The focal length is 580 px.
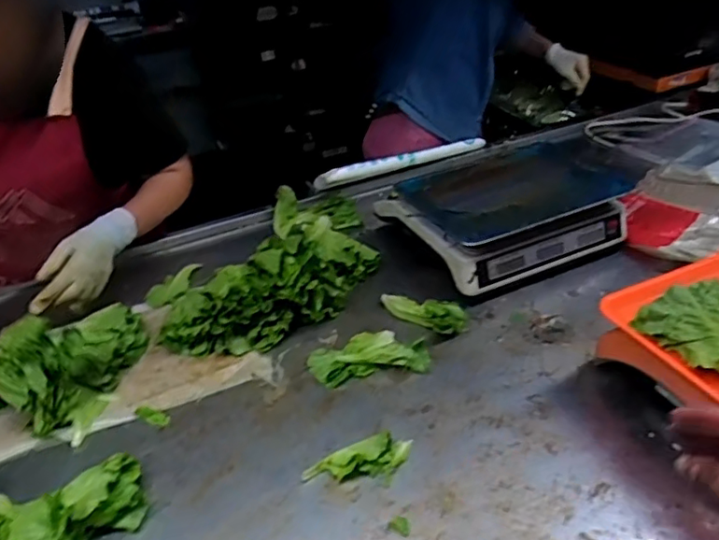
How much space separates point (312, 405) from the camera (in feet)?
2.478

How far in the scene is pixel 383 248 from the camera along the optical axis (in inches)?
43.33

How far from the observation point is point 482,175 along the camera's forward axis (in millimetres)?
1014

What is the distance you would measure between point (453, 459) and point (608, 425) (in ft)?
0.630

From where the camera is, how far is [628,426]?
2.282 feet

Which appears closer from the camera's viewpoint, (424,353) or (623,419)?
(623,419)

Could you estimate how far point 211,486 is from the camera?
66.5 centimetres

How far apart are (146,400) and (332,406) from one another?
0.256 meters

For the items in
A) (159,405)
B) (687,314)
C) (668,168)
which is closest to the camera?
(687,314)

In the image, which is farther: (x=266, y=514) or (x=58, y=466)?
(x=58, y=466)

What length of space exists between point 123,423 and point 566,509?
54.3 centimetres

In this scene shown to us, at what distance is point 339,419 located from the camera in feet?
2.395

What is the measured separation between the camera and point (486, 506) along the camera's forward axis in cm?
61.7

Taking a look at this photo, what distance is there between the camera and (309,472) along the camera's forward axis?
0.660 meters

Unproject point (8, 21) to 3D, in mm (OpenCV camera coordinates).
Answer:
(-488, -346, 807)

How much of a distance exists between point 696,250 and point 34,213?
1083mm

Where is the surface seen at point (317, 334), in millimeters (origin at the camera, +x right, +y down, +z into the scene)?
(-64, 97, 871)

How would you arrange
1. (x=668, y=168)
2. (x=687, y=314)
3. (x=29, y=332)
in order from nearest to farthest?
(x=687, y=314), (x=29, y=332), (x=668, y=168)

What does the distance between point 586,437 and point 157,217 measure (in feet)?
2.660

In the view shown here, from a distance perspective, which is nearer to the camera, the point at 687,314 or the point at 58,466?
the point at 687,314

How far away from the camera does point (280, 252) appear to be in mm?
817

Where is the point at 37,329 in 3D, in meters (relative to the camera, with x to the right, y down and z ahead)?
(-0.390, 0.072, 0.704)

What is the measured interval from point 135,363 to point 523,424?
54.6cm
